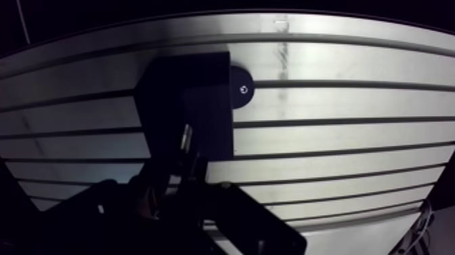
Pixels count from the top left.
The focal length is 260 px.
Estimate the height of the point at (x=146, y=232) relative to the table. 0.189 meters.
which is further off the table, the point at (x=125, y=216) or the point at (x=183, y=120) The point at (x=125, y=216).
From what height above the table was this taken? 0.236 meters.
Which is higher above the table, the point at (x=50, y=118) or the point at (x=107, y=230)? The point at (x=107, y=230).
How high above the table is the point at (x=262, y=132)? 0.000 meters.
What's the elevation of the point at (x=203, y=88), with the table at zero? 0.072 meters.
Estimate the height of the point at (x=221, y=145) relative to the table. 0.072 meters.
